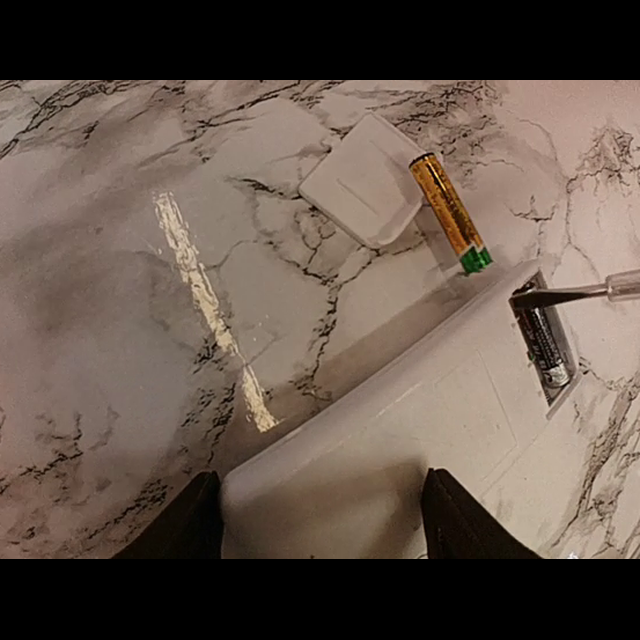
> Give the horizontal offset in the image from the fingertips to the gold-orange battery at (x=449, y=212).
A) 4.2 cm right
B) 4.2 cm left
A) 4.2 cm right
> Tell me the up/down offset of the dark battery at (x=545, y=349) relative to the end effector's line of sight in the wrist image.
1.8 cm up.
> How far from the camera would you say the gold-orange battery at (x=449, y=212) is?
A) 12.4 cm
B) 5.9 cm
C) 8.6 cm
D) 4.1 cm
A) 12.4 cm
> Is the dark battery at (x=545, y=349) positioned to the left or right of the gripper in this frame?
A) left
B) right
B) right
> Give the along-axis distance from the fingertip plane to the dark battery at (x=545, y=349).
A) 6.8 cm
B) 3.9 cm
B) 3.9 cm
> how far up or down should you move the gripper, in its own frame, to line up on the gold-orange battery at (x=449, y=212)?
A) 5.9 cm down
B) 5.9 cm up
B) 5.9 cm up
